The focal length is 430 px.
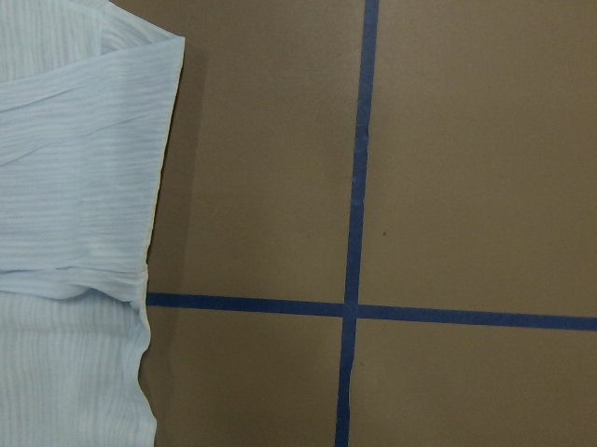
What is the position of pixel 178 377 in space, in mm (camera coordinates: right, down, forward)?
(-86, 111, 306)

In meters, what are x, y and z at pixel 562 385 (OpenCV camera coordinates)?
(0.191, 0.119, 0.312)

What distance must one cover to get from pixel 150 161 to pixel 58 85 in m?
0.090

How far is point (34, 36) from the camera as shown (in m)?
0.306

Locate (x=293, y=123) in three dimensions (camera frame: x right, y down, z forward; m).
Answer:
(-0.005, -0.071, 0.308)

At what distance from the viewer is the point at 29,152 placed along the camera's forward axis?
30.5 centimetres

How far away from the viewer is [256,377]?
30.7 cm

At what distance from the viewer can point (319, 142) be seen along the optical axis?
30.8cm

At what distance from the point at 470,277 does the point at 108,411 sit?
0.895 ft

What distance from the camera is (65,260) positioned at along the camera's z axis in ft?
0.966

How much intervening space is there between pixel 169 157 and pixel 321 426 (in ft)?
0.723

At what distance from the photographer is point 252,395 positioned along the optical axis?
1.006 ft

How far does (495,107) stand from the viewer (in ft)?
1.014

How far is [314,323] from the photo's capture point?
30.7 centimetres

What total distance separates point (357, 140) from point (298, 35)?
0.086 meters

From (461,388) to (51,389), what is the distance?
29.0 cm

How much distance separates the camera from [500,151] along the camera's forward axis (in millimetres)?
309

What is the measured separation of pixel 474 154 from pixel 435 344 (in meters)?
0.139
